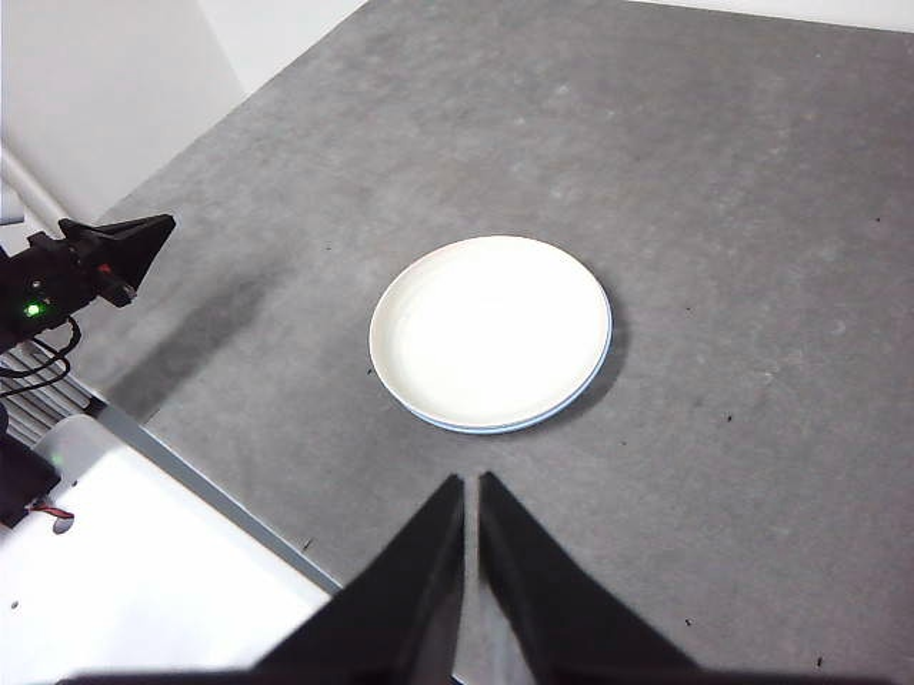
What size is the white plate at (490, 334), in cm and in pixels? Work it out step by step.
Real span ≈ 19.2 cm
Opposite edges: (412, 411), (568, 256)
Apparent span = √((568 − 412)² + (411 − 256)²) = 220 px
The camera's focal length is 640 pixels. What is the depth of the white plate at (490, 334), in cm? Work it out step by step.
Depth = focal length × real span ÷ apparent span = 640 × 19.2 ÷ 220 = 55.9 cm
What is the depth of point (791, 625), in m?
0.388
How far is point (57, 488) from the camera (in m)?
0.565
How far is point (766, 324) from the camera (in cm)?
51.1
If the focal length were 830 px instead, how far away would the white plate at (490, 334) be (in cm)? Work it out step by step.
Depth = focal length × real span ÷ apparent span = 830 × 19.2 ÷ 220 = 72.4 cm
